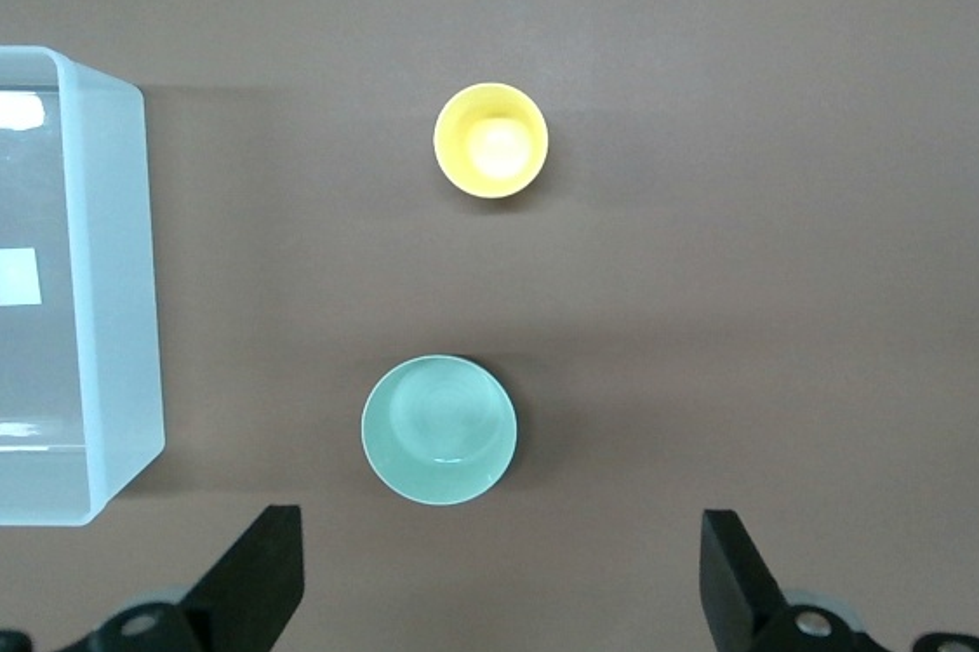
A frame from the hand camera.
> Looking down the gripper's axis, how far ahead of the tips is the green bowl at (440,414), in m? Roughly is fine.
0.39
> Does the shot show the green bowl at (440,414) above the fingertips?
yes
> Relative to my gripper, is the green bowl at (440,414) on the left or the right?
left
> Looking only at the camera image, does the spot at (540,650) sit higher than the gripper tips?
no
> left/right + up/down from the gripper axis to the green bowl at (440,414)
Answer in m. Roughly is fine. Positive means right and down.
(-0.08, 0.10)
